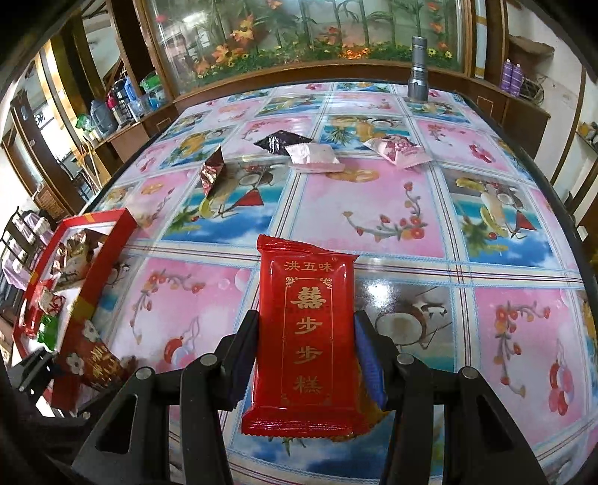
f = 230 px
Where in the image do you see a red bar, and how far from the camera (in metres)?

(x=304, y=336), 0.11 metres

how far between the spot at pixel (x=455, y=144) and the spot at pixel (x=260, y=136)
Tell me briefly.

Somewhere around 0.28 metres.

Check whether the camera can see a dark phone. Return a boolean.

false

